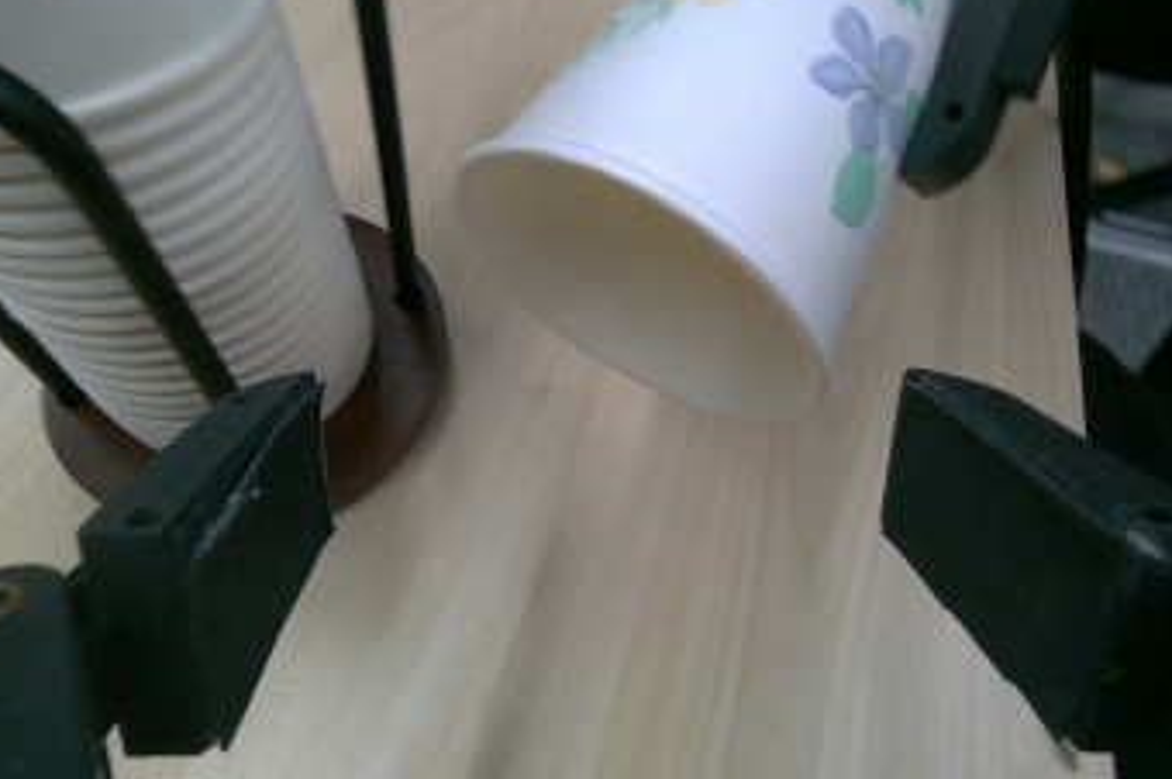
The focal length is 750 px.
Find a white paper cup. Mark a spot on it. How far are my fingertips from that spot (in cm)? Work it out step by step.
Where the fingertips would meet: pixel (598, 415), depth ≈ 11.4 cm
White paper cup: pixel (673, 198), depth ≈ 9.5 cm
Forward = object depth - fingertip depth = 9.5 - 11.4 = -1.9 cm
Right of the fingertips ≈ 0.8 cm
Down from the fingertips ≈ -2.9 cm
Distance = √(forward² + right² + down²) = √((-1.9)² + 0.8² + (-2.9)²) = 3.6 cm
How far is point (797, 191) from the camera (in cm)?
10.1
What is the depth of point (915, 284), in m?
0.247
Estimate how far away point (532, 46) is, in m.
0.313
